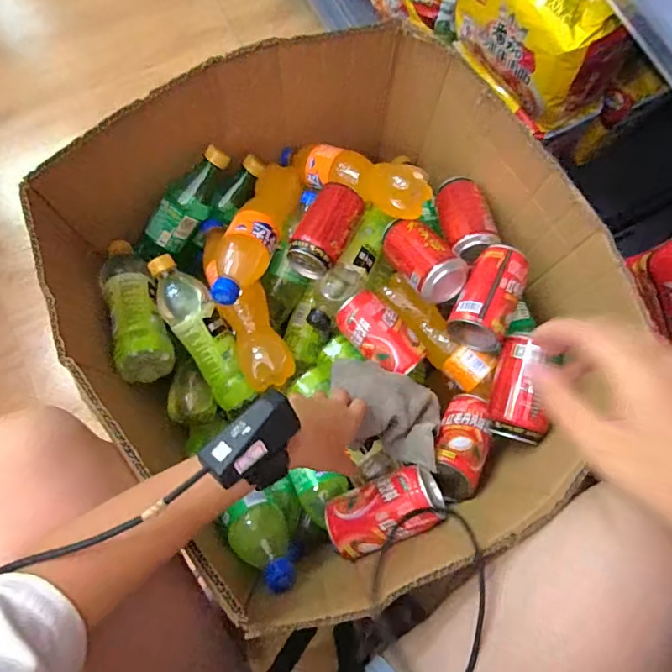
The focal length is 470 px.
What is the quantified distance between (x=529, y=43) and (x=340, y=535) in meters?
0.584

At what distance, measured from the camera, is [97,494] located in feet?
1.160

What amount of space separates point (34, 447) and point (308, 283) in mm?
382

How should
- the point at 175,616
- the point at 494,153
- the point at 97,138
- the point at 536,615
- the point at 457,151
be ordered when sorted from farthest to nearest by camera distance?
1. the point at 457,151
2. the point at 494,153
3. the point at 97,138
4. the point at 175,616
5. the point at 536,615

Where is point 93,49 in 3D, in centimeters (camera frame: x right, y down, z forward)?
(-49.6, -58.8, 95.8)

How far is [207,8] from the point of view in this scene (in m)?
0.994

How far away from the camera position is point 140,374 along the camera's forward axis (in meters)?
0.530

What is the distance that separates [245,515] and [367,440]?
0.158 metres

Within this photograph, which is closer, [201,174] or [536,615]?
[536,615]

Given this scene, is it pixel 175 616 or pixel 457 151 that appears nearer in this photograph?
pixel 175 616

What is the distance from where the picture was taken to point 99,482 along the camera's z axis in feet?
1.177

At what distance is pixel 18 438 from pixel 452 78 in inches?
22.68

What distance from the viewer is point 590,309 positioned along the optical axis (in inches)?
21.07

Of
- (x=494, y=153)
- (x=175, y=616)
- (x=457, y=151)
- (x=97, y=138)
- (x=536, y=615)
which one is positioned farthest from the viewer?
(x=457, y=151)

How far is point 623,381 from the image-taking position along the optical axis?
23.5 cm

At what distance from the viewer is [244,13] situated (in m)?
1.003

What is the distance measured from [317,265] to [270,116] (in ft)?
0.755

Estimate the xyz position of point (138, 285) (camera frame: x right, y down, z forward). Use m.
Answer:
(-0.241, -0.062, 0.569)

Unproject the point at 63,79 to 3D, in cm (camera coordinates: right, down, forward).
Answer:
(-55.5, -52.3, 95.3)

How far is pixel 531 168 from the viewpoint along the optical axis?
0.532 m

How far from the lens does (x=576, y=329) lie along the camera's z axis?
0.837ft

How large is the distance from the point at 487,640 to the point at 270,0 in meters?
1.200

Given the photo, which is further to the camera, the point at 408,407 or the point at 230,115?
the point at 230,115
